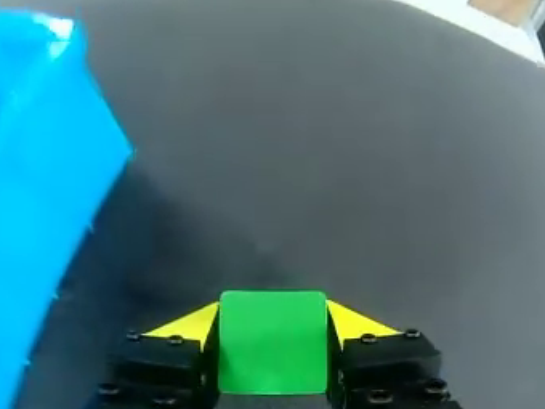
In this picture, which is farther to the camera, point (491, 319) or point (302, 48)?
point (302, 48)

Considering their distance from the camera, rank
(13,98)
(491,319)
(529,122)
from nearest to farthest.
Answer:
(13,98)
(491,319)
(529,122)

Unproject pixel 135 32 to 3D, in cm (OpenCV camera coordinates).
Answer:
(-8.6, -10.4, 17.7)

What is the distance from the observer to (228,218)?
0.438ft

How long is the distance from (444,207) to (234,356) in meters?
0.105

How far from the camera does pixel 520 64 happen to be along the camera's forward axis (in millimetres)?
173

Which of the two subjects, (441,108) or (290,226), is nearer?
(290,226)

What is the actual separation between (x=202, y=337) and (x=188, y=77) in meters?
0.126

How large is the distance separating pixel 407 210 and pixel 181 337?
10.0 centimetres

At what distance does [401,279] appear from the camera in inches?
4.87

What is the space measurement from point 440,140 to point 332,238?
0.074 metres

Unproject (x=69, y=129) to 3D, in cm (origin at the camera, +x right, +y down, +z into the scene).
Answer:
(-6.8, -2.4, 9.7)

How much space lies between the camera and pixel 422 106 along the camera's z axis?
155mm

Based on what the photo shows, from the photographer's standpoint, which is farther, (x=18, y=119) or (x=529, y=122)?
(x=529, y=122)

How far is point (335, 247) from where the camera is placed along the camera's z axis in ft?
0.423

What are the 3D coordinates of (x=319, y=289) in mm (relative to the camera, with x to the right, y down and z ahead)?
(17, 32, 123)

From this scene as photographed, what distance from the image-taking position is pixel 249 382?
97 mm

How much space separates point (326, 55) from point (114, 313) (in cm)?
16.1

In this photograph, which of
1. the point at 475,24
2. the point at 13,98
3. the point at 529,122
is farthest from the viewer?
the point at 475,24

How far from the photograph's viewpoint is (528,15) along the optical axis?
3.200 ft

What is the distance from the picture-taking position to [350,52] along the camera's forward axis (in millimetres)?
169

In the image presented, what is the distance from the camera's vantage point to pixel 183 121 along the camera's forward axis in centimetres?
15.1

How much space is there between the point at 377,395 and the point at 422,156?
0.358 feet
